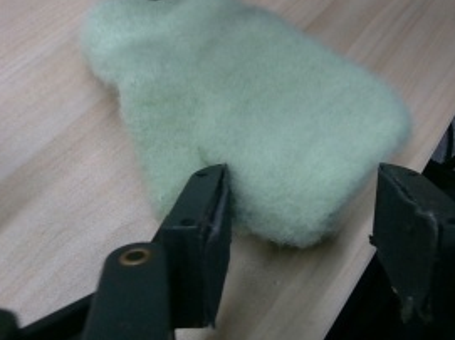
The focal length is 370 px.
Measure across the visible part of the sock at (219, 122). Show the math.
True size ~ 7.1 cm
Opposite edges: (161, 219), (282, 20)
Apparent size = sqrt((282 - 161)**2 + (219 - 20)**2) = 233 px
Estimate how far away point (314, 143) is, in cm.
9.4
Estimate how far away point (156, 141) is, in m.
0.098
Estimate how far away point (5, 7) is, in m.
0.146
